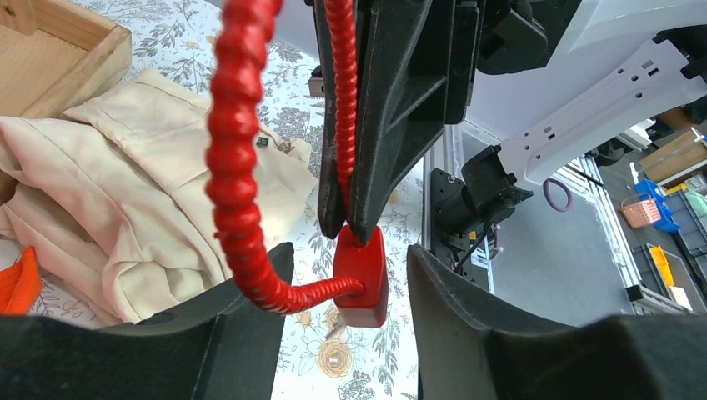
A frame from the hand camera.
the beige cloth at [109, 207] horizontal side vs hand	left
